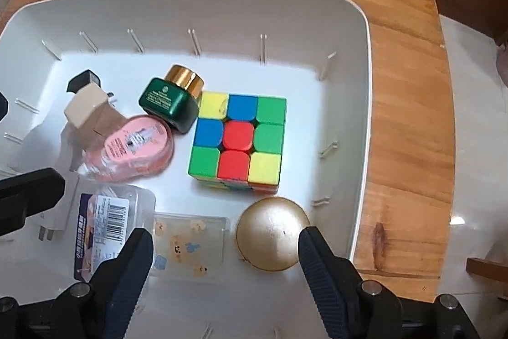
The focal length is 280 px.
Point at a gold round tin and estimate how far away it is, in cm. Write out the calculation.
Location: (270, 232)
Edges: (257, 269), (282, 197)
Apparent span = sqrt((282 - 257)^2 + (269 - 197)^2) = 76 px
True span: about 5.1 cm
Depth = focal length * true span / apparent span = 280 * 5.1 / 76 = 18.8 cm
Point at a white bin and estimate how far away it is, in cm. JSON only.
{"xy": [359, 75], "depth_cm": 14.1}
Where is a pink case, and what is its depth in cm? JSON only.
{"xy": [134, 150], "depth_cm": 20.7}
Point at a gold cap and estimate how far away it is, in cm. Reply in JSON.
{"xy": [185, 79], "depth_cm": 20.0}
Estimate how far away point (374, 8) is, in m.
0.230
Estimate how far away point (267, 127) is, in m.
0.160
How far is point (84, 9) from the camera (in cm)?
19.1
